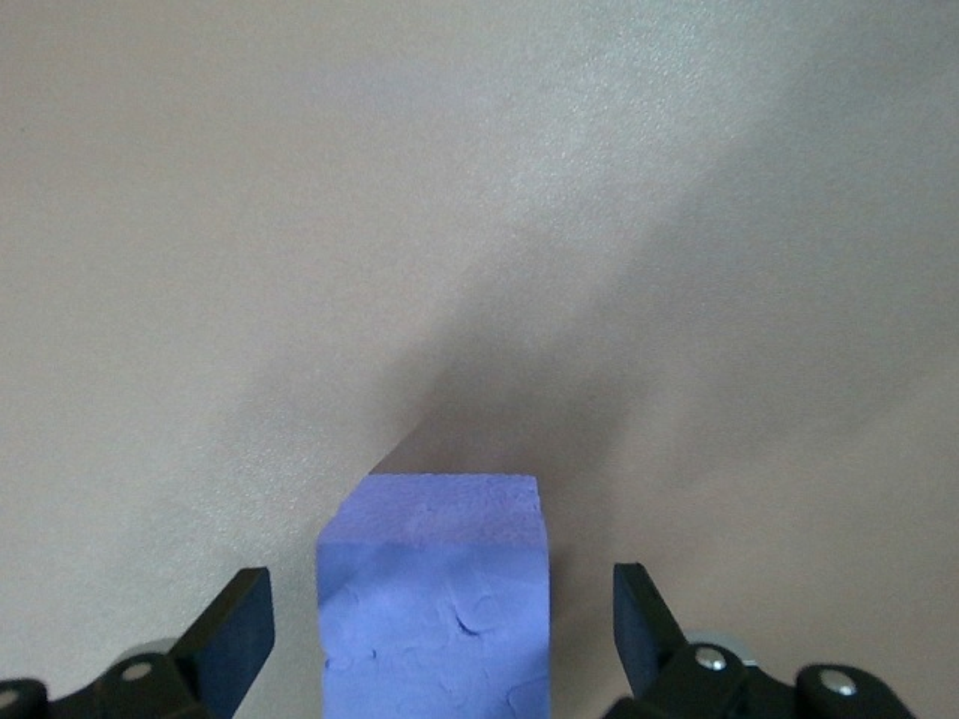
Left/right offset of the purple block located at (433, 608) with respect to the end effector?
left 0.2 cm
The purple block located at (433, 608) relative to the end effector axis, up/down, as seen from the wrist camera?
down 0.3 cm
